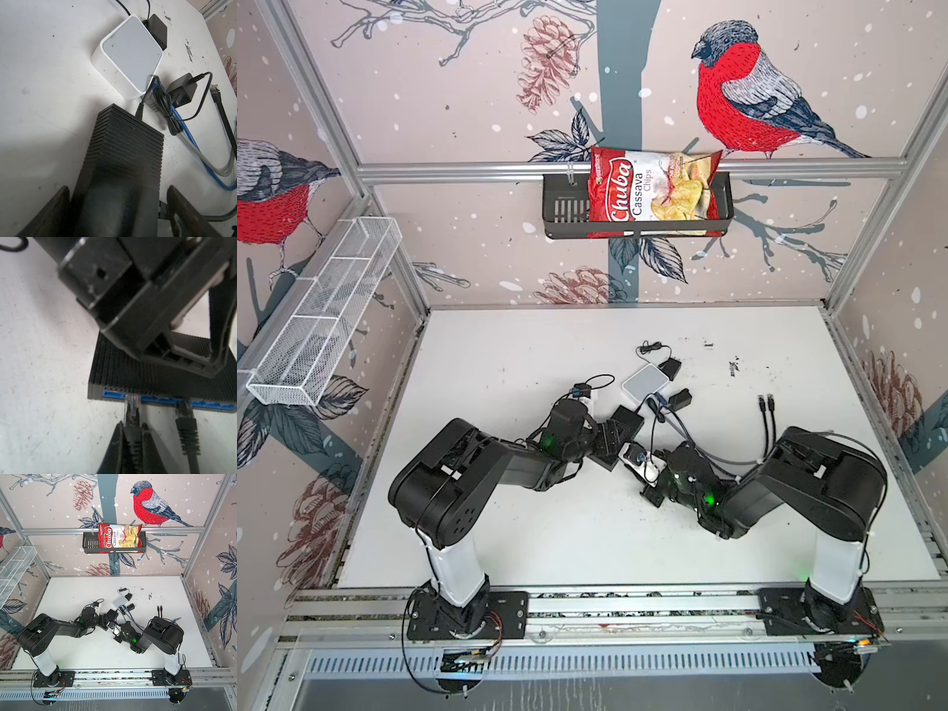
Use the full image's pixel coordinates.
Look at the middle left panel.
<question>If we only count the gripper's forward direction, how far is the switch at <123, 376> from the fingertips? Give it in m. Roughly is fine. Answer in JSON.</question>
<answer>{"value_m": 0.02}</answer>
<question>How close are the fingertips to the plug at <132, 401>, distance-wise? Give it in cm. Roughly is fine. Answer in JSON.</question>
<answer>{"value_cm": 2}</answer>
